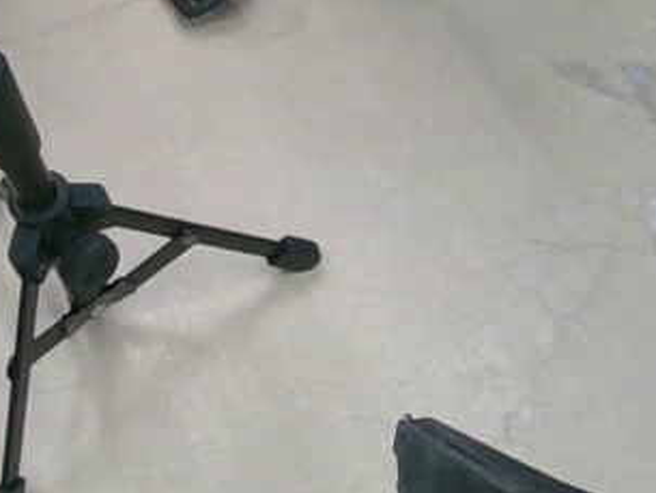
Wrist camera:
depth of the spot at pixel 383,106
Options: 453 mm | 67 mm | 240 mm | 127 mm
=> 453 mm
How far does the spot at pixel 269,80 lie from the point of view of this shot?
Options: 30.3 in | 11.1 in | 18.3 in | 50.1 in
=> 18.3 in
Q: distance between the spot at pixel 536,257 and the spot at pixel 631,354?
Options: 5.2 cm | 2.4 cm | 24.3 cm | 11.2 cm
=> 5.2 cm
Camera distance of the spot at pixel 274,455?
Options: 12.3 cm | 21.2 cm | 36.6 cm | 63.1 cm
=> 36.6 cm
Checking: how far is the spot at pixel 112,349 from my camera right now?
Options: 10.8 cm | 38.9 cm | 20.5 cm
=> 38.9 cm
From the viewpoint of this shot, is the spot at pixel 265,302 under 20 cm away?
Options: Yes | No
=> No
